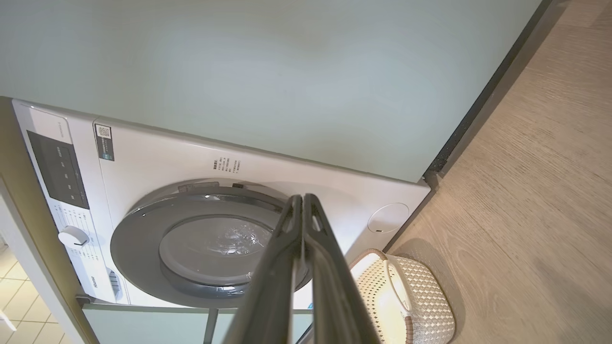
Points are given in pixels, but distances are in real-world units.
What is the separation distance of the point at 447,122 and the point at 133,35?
53.0cm

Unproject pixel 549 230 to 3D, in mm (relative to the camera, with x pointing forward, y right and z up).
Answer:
(346, 384, -96)

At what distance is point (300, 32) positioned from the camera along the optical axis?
0.33 metres

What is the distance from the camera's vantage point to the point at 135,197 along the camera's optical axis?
44.0cm

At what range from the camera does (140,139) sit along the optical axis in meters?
0.38

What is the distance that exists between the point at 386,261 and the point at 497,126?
1.157 ft

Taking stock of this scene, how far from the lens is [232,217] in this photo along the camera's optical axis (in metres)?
0.48

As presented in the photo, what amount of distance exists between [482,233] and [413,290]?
0.580ft

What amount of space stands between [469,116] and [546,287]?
322 millimetres

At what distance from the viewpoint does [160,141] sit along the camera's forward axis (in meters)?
0.38

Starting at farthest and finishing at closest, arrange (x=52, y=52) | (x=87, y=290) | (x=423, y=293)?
(x=87, y=290)
(x=423, y=293)
(x=52, y=52)

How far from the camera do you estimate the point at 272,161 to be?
0.44 metres

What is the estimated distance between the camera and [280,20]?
315mm

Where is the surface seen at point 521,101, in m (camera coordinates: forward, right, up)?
(0.423, 0.409, 0.127)

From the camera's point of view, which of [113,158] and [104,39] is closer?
[104,39]

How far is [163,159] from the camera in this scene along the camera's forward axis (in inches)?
15.80

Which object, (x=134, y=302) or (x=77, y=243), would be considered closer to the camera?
(x=77, y=243)
